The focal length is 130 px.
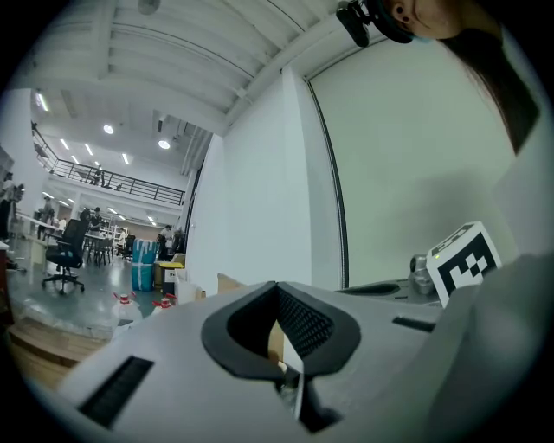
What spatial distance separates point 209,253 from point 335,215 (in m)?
1.06

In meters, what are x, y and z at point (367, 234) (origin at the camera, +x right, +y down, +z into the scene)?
(0.347, 0.058, 0.436)

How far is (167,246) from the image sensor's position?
420.0 centimetres

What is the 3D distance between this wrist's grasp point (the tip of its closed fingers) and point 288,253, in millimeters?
304

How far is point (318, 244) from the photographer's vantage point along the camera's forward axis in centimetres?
38.3

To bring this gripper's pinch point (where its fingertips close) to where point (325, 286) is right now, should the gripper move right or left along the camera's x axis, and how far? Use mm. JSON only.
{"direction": "right", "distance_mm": 153}

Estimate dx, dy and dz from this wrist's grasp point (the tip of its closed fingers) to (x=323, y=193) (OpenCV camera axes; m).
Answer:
(0.169, -0.153, 0.357)

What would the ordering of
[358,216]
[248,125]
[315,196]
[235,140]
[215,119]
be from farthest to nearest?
[215,119] → [235,140] → [248,125] → [358,216] → [315,196]

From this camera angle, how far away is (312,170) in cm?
44.3

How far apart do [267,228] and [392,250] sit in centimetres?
47.4

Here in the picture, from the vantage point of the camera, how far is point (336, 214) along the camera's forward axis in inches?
20.89

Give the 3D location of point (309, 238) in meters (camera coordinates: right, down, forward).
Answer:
(0.094, 0.052, 0.357)

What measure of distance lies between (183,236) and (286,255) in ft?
16.73

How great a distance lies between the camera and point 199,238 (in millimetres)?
1459

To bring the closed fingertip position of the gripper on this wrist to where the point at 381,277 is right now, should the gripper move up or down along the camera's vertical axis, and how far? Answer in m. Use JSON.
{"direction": "down", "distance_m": 0.151}

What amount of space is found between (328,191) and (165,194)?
24.414 ft

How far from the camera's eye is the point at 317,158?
0.50 meters

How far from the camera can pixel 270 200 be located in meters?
0.55

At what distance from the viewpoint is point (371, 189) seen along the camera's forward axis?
44.9 cm

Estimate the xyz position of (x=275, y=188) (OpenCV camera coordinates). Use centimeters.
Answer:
(-0.2, -13.4, 54.1)

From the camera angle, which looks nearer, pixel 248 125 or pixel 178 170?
pixel 248 125

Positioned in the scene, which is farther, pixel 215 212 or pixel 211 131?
pixel 211 131

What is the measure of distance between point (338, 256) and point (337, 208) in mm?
202

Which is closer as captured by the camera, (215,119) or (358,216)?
(358,216)

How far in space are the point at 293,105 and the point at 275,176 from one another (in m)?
0.41

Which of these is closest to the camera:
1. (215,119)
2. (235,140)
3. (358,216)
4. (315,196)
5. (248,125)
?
(315,196)

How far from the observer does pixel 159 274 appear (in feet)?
5.71
